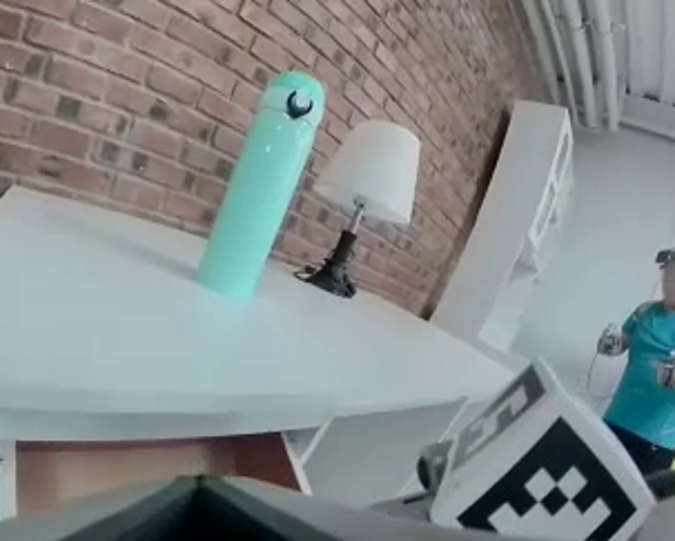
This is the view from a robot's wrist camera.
Give me the depth of the drawer seen at (125,470). Tell me briefly. Answer: Estimated at 25.9 cm.
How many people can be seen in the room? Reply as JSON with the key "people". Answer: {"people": 1}
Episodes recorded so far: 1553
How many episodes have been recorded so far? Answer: So far, 1553 episodes have been recorded.
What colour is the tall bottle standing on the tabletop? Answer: Mint green
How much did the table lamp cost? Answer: I can't tell the lamp's price from the photo.
farther from camera: point (52,457) or point (47,201)? Tell me briefly. Answer: Point (47,201), it's more distant.
